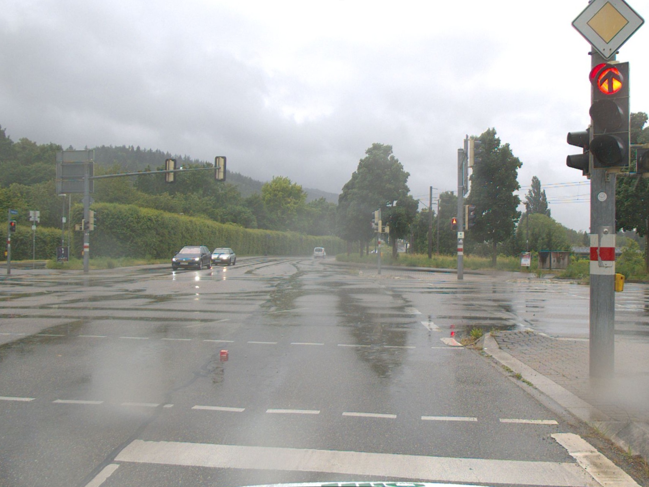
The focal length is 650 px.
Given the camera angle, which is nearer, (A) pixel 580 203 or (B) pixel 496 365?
(A) pixel 580 203

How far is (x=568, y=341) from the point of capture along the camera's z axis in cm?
1048

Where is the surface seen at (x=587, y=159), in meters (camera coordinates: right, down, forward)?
(3.17, -0.97, 7.80)

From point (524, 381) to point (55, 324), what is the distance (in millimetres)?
8674

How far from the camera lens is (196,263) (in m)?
41.7

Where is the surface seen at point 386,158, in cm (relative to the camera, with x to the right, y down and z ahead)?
(502, -656, 5308)

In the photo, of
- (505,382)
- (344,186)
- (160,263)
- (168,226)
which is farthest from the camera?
(344,186)

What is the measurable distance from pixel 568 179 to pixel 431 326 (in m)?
5.17

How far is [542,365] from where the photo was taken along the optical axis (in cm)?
825

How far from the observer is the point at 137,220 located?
5040 centimetres

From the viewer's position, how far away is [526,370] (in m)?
7.87

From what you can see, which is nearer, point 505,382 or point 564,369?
point 505,382

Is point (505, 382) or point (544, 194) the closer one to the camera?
point (505, 382)

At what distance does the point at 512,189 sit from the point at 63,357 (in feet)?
133

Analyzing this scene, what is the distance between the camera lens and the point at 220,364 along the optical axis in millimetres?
8300

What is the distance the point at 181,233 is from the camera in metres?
59.0

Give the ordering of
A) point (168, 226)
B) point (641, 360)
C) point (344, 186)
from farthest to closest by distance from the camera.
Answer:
point (344, 186) > point (168, 226) > point (641, 360)

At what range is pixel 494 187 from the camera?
4491 centimetres

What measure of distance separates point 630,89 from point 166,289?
55.3 ft

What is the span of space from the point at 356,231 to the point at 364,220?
932cm

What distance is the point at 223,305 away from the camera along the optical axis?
635 inches

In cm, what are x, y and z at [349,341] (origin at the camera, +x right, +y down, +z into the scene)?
(40, 148, 1040)

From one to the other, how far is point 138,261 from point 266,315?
107 feet
